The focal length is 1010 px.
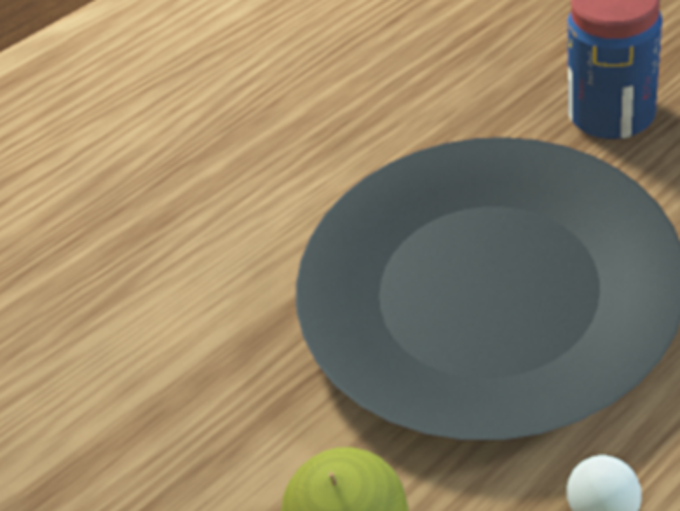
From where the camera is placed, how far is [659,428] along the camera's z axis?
0.600 metres

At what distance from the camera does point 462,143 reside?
2.488 ft

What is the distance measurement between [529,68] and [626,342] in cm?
29.9

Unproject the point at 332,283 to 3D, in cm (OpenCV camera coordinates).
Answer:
(-0.5, 1.9, 69.9)

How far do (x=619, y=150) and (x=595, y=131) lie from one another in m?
0.023

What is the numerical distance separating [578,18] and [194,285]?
0.334 m

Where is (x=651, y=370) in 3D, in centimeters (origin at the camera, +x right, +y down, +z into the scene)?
(18.6, 6.9, 60.1)

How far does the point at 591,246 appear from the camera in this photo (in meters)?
0.693

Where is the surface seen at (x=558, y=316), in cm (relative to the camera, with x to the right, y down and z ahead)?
(14.4, 4.0, 66.1)

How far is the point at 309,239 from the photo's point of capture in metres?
0.719

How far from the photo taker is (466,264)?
0.704 metres

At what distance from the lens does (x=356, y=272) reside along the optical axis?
2.326ft

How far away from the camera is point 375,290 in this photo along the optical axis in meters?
0.701

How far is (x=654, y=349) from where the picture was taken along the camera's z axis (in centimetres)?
61.1

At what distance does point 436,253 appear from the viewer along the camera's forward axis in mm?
715

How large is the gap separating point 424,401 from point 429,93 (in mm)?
312

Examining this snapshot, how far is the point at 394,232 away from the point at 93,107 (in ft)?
1.080
